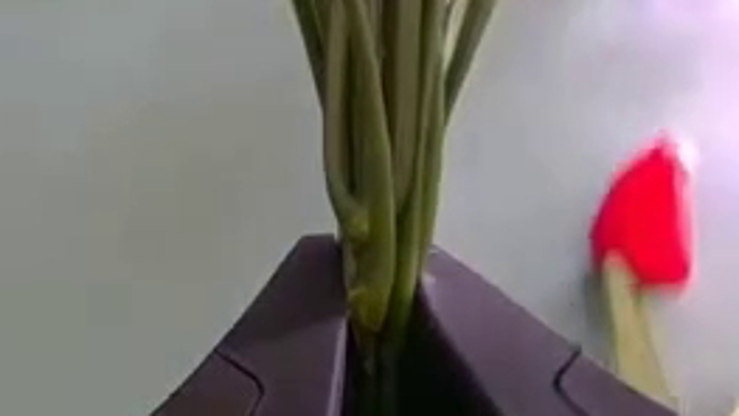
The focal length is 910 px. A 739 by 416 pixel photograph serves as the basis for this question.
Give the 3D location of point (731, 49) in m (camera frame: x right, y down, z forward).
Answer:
(0.143, -0.064, 0.369)

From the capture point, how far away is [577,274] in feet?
0.97

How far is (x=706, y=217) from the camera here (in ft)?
1.05

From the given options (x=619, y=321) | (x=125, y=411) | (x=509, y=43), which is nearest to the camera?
(x=125, y=411)

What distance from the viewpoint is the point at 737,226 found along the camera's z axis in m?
0.32

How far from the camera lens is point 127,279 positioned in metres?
0.25

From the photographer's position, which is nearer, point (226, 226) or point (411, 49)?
point (411, 49)

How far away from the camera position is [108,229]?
0.26m

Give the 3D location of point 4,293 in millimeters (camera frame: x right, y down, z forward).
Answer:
(-99, 23, 241)

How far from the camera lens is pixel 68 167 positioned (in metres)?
0.27

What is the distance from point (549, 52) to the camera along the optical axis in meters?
0.34

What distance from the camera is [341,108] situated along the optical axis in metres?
0.09

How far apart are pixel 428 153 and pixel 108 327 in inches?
6.92

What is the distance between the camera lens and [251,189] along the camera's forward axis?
27.8cm

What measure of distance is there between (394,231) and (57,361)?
0.17 metres

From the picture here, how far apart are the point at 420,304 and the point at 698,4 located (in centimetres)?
33.2

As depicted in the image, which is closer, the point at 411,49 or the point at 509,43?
the point at 411,49

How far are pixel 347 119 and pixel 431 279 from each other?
1.8 centimetres

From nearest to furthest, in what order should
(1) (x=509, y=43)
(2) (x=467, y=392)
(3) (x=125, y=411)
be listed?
(2) (x=467, y=392)
(3) (x=125, y=411)
(1) (x=509, y=43)

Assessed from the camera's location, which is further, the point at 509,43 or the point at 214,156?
the point at 509,43

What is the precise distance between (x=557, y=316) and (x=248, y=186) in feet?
0.33

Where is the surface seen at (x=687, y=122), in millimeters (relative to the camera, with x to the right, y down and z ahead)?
(116, -32, 342)

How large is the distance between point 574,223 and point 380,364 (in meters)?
0.22
